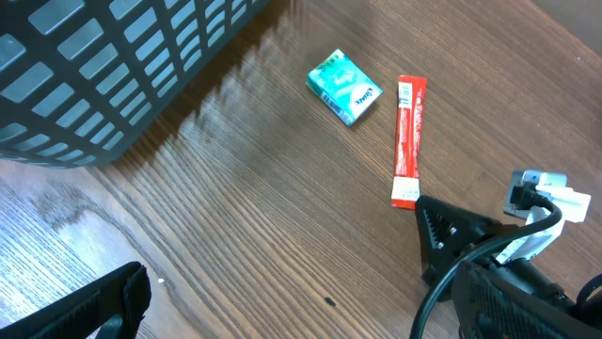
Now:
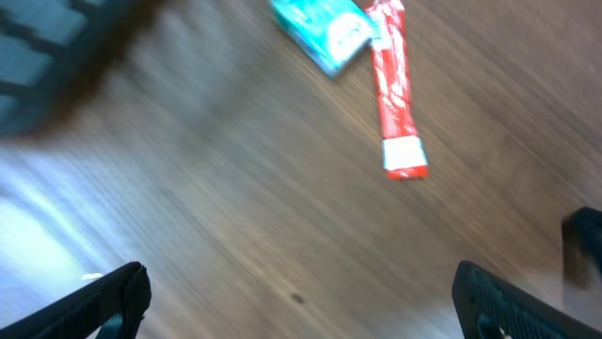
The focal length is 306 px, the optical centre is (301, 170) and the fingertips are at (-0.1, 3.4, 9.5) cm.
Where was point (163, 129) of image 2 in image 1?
[223, 162]
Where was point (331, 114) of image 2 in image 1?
[351, 154]
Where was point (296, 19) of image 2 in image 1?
[325, 84]
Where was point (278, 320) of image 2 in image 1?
[314, 320]
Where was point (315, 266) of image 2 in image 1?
[343, 273]
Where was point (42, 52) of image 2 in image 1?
[147, 100]
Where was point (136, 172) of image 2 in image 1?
[198, 195]
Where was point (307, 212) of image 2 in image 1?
[335, 229]
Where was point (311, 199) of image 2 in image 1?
[338, 218]
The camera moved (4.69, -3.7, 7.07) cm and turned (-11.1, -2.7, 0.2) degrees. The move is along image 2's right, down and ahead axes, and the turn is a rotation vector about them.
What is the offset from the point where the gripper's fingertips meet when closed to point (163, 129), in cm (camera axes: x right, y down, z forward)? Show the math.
Match in image 1: (223, 162)
Lens distortion: small
With the camera's turn undone = (223, 162) rotated by (11.1, 2.7, -0.2) degrees = (236, 102)
Parallax in x = 236 - 163 = 73 px
Pixels from centre = 236 - 301 = -65 px
Depth = (focal length * move right - pixels from centre * move ahead) / parallax = (306 * 4.69 - (-65) * 7.07) / 73 = (1435.14 - (-459.55)) / 73 = 1894.69 / 73 = 26.0 cm
Right of the camera = (x - centre x) * depth / focal length = (163 - 301) * 26.0 / 306 = -11.7 cm
Down from the camera = (y - centre y) * depth / focal length = (129 - 170) * 26.0 / 306 = -3.5 cm
Offset = (right, down, depth) - fingertips = (-11.7, -3.5, 26.0) - (-0.1, 3.4, 9.5) = (-11.6, -6.9, 16.5) cm
Between the fingers? no
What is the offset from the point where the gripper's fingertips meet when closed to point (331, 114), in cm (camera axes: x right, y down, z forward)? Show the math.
Match in image 1: (351, 154)
Lens distortion: small
With the camera's turn undone = (351, 154) rotated by (11.1, 2.7, -0.2) degrees = (368, 93)
Parallax in x = 368 - 331 = 37 px
Pixels from centre = 368 - 301 = 67 px
Depth = (focal length * move right - pixels from centre * move ahead) / parallax = (306 * 4.69 - 67 * 7.07) / 37 = (1435.14 - 473.69) / 37 = 961.45 / 37 = 26.0 cm
Right of the camera = (x - centre x) * depth / focal length = (331 - 301) * 26.0 / 306 = 2.5 cm
Down from the camera = (y - centre y) * depth / focal length = (114 - 170) * 26.0 / 306 = -4.8 cm
Offset = (right, down, depth) - fingertips = (2.5, -4.8, 26.0) - (-0.1, 3.4, 9.5) = (2.6, -8.2, 16.5) cm
Between the fingers? no
